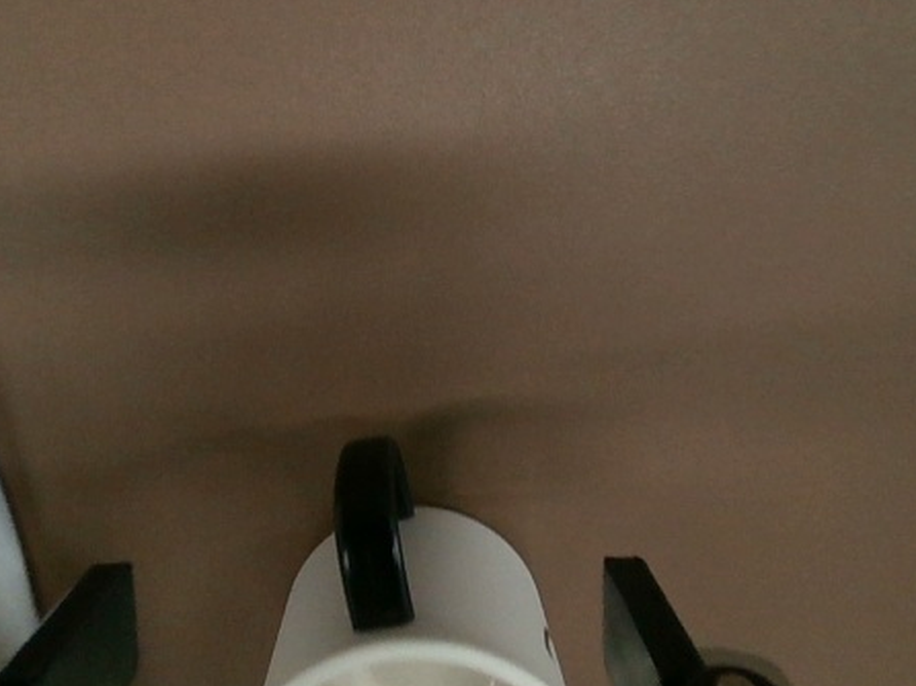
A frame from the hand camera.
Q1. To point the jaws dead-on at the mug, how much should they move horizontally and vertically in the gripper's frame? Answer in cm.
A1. right: 0.7 cm, down: 3.3 cm

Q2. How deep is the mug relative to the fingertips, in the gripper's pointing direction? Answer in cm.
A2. 2.4 cm

